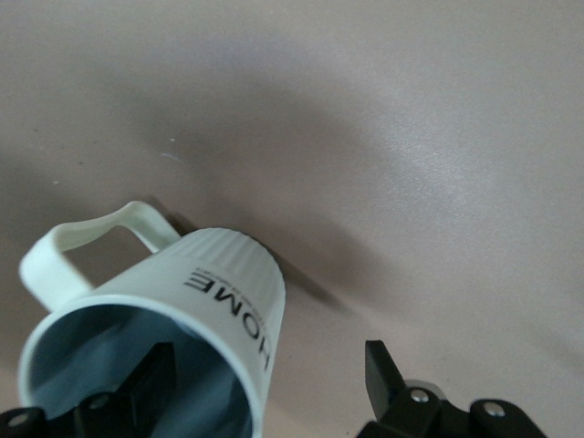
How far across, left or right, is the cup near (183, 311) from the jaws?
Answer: Left 2.4 centimeters.
